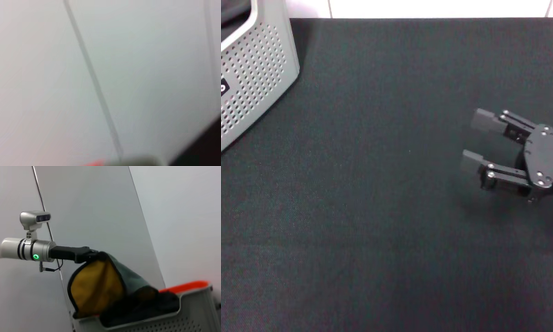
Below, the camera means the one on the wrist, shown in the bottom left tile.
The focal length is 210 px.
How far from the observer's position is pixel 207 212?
62.9 centimetres

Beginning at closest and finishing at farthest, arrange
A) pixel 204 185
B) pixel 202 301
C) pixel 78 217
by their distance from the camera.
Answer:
1. pixel 202 301
2. pixel 204 185
3. pixel 78 217

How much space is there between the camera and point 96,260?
1.678ft

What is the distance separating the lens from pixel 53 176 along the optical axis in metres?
0.76

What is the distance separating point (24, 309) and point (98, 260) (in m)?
0.29

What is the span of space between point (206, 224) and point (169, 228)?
0.16 m

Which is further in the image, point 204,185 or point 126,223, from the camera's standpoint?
point 126,223

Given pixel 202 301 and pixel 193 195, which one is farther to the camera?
pixel 193 195

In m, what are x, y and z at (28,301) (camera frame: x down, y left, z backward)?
(0.157, 0.253, -0.632)

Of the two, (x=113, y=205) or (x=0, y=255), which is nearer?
(x=0, y=255)

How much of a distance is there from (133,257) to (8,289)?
0.44m

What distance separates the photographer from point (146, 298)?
51.8cm

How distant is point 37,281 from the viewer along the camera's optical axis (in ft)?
2.16

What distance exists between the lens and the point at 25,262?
2.182 ft

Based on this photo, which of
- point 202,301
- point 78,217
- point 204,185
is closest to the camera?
point 202,301

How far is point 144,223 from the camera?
0.87m

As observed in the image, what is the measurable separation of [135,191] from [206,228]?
1.191 ft

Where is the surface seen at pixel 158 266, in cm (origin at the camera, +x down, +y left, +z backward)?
(6.9, -18.8, -85.8)

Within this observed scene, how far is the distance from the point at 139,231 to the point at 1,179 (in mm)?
525

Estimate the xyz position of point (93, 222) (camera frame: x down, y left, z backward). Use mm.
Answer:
(-103, 72, -785)

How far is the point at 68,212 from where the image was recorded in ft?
2.48

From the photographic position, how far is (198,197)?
650mm

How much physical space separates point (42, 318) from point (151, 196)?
0.59 metres
